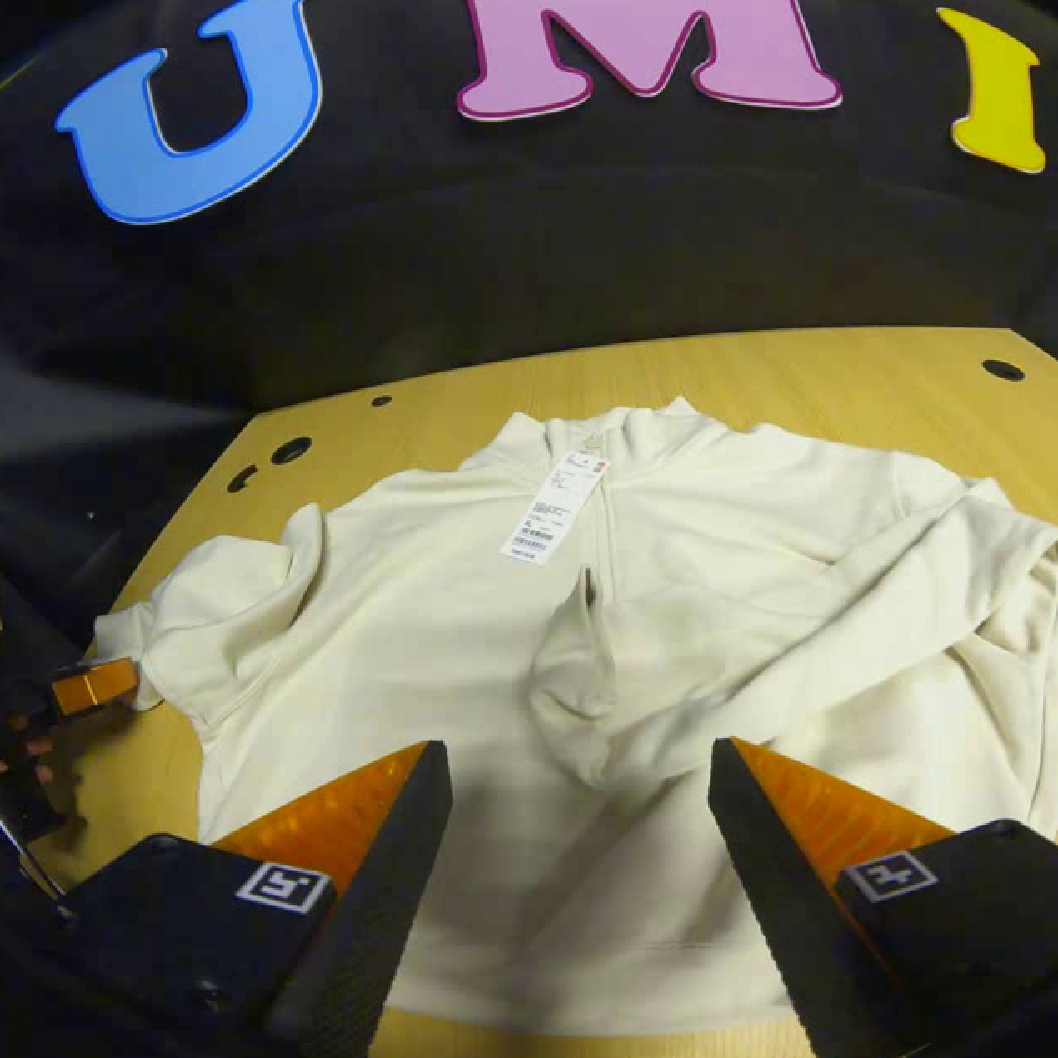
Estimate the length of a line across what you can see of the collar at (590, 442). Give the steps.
Physical size ≈ 21.6 cm
Opposite edges: (476, 453), (726, 430)
Size in the image = sqrt((726 - 476)^2 + (453 - 430)^2) = 251 px
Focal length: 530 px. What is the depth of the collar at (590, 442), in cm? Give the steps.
Distance = focal length * physical size / size in the image = 530 * 21.6 / 251 = 45.6 cm
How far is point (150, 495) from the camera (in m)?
0.594
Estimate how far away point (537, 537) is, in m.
0.379
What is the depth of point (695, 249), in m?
0.489
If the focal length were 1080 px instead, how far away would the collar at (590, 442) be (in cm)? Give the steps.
Distance = focal length * physical size / size in the image = 1080 * 21.6 / 251 = 92.9 cm
